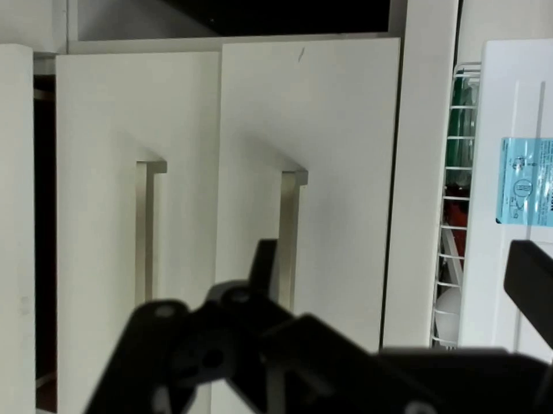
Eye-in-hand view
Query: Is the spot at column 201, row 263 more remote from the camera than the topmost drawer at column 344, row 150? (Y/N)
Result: Y.
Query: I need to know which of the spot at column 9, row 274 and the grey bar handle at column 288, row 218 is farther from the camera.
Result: spot at column 9, row 274
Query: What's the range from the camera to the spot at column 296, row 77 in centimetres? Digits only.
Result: 37.3
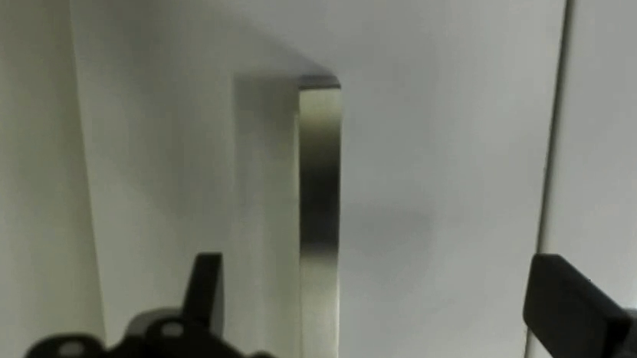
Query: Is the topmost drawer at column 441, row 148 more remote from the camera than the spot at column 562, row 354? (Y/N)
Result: Y.
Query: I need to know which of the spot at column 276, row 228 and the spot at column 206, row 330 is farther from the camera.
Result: spot at column 276, row 228
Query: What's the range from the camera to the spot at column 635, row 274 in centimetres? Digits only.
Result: 21.1
